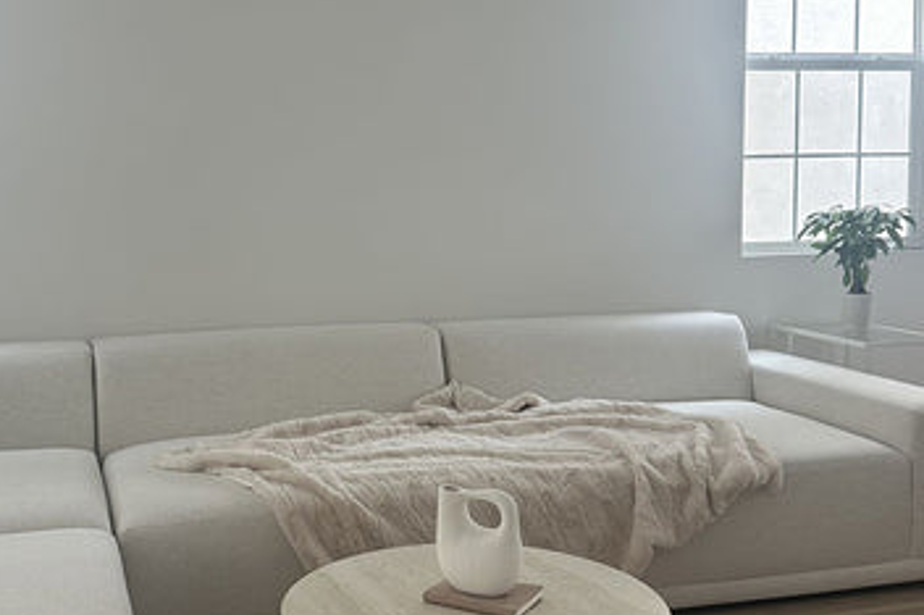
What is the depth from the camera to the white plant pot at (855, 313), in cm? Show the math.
Edge pixels: (857, 293), (855, 338)
Real span across the view ≈ 16.0 cm
Span in pixels = sqrt((857 - 855)^2 + (338 - 293)^2) = 45 px
Focal length ≈ 1250 px
Depth = focal length * real span / span in pixels = 1250 * 16.0 / 45 = 444.4 cm
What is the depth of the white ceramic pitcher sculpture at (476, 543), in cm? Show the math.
Edge pixels: (479, 488), (479, 597)
Real span across the view ≈ 19.9 cm
Span in pixels = 597 - 488 = 109 px
Depth = focal length * real span / span in pixels = 1250 * 19.9 / 109 = 228.2 cm
